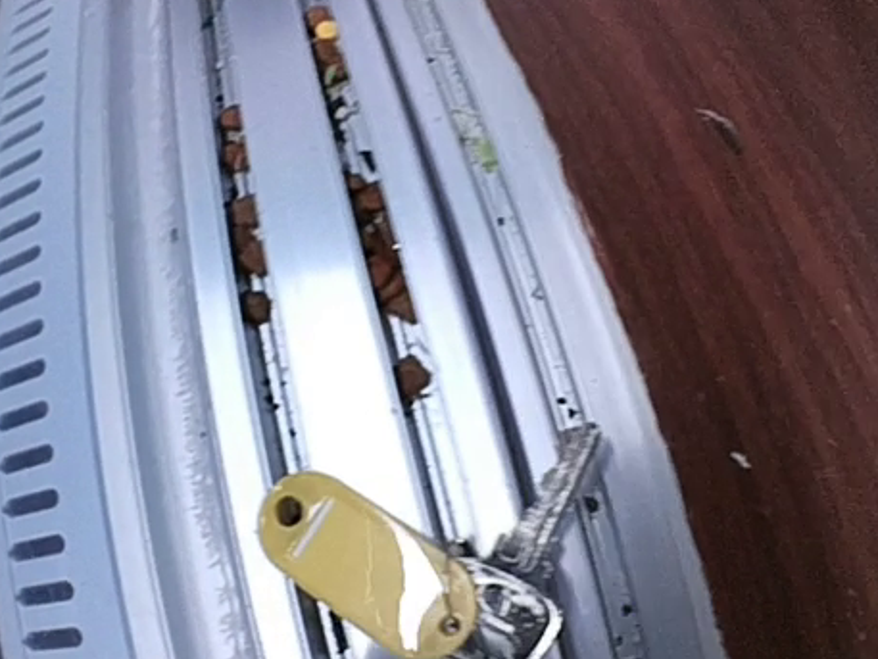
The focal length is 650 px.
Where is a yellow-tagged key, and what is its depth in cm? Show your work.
Position in the image: (360, 560)
Opposite edges: (266, 497), (468, 635)
Apparent size = √((468 − 266)² + (635 − 497)²) = 245 px
Physical size ≈ 4.8 cm
Distance from the camera = focal length × physical size ÷ apparent size = 650 × 4.8 ÷ 245 = 12.7 cm
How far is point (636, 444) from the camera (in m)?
0.124
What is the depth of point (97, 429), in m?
0.141
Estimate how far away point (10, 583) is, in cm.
13.6
